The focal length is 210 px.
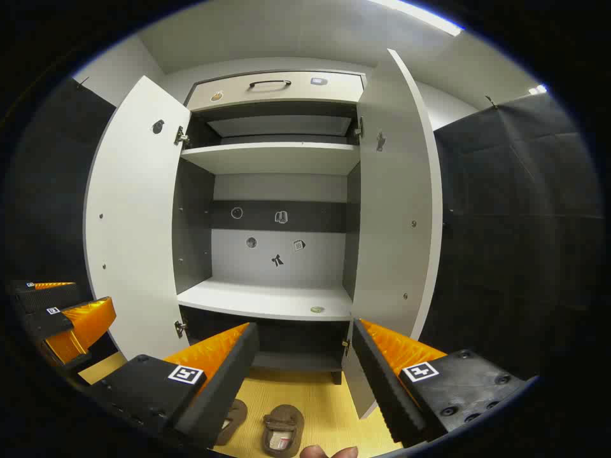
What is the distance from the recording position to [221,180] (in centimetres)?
70.9

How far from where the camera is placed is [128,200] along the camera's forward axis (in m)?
0.270

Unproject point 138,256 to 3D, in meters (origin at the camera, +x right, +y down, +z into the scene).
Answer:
(-0.337, 0.059, 0.306)

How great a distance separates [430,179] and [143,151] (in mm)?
478

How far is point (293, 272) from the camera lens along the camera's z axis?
728 mm

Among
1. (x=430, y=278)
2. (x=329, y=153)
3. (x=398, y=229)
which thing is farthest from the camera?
(x=329, y=153)

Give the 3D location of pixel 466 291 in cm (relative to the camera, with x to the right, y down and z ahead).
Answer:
(78.8, 33.4, 71.7)

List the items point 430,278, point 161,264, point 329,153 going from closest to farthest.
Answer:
point 430,278 → point 161,264 → point 329,153

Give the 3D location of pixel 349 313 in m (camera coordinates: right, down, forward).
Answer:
(0.110, 0.239, 0.459)

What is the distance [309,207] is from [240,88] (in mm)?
509

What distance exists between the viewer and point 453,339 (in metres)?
0.697

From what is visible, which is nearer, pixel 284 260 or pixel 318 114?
pixel 318 114

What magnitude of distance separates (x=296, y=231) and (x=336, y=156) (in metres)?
0.342

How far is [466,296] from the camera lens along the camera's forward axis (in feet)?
2.339

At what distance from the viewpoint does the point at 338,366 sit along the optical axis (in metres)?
0.476

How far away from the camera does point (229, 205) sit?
0.713 metres

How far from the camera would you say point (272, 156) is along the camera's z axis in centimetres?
51.6

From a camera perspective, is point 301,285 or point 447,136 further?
point 447,136

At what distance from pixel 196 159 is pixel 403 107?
53.0cm

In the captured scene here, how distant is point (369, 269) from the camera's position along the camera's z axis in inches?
14.35

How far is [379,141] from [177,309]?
0.650 metres

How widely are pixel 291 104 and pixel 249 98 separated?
11.1 centimetres

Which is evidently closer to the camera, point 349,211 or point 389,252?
point 389,252
